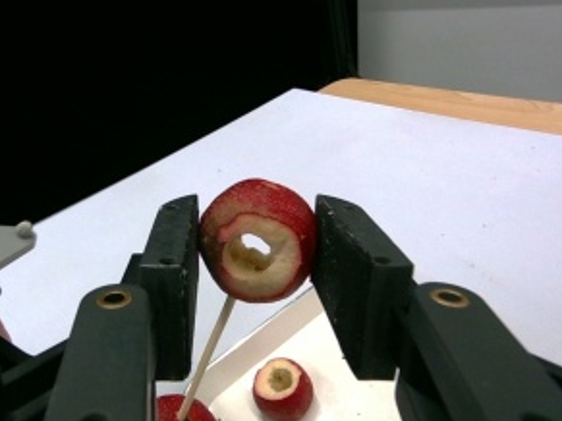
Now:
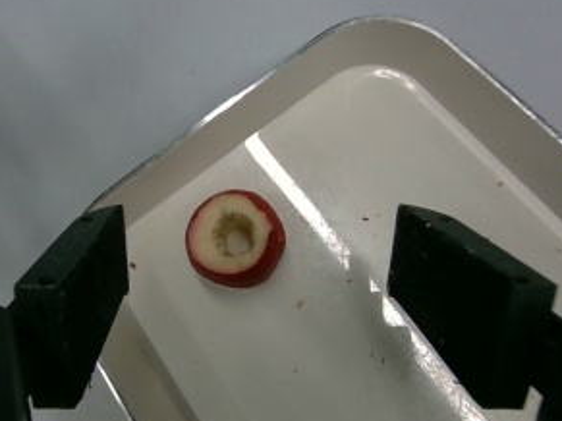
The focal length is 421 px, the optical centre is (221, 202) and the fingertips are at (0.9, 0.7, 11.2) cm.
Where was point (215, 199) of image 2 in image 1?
[267, 362]
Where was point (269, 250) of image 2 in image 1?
[300, 386]
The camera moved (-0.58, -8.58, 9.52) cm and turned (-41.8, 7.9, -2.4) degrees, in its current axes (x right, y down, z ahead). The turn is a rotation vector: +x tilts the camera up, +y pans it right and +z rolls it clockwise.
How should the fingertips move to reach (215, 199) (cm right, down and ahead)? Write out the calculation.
Match in image 1: (267, 362)
Lens distortion: small
With the camera's turn undone = (267, 362) rotated by (41.8, -7.9, 2.4) degrees = (206, 41)
Shift in y = 41 − 199 = -158 px
Pixels from centre = 41 − 202 = -161 px
Depth = (focal length × move down − pixels from centre × move ahead) ÷ shift = (421 × (-8.58) − (-161) × 9.52) ÷ (-158) = (-3612.18 − (-1532.72)) ÷ (-158) = -2079.46 ÷ (-158) = 13.2 cm
Right of the camera = (x − centre x) × depth ÷ focal length = (215 − 221) × 13.2 ÷ 421 = -0.2 cm
Down from the camera = (y − centre y) × depth ÷ focal length = (199 − 202) × 13.2 ÷ 421 = -0.1 cm
Offset = (right, down, depth) − fingertips = (-0.2, -0.1, 13.2) − (0.9, 0.7, 11.2) = (-1.1, -0.8, 2.0) cm
Between the fingers? no
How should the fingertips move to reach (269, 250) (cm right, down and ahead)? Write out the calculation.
Match in image 1: (300, 386)
Lens distortion: small
With the camera's turn undone = (300, 386) rotated by (41.8, -7.9, 2.4) degrees = (236, 65)
Shift in y = 65 − 250 = -185 px
Pixels from centre = 65 − 202 = -137 px
Depth = (focal length × move down − pixels from centre × move ahead) ÷ shift = (421 × (-8.58) − (-137) × 9.52) ÷ (-185) = (-3612.18 − (-1304.24)) ÷ (-185) = -2307.94 ÷ (-185) = 12.5 cm
Right of the camera = (x − centre x) × depth ÷ focal length = (269 − 221) × 12.5 ÷ 421 = 1.4 cm
Down from the camera = (y − centre y) × depth ÷ focal length = (250 − 202) × 12.5 ÷ 421 = 1.4 cm
Offset = (right, down, depth) − fingertips = (1.4, 1.4, 12.5) − (0.9, 0.7, 11.2) = (0.5, 0.7, 1.3) cm
Between the fingers? maybe
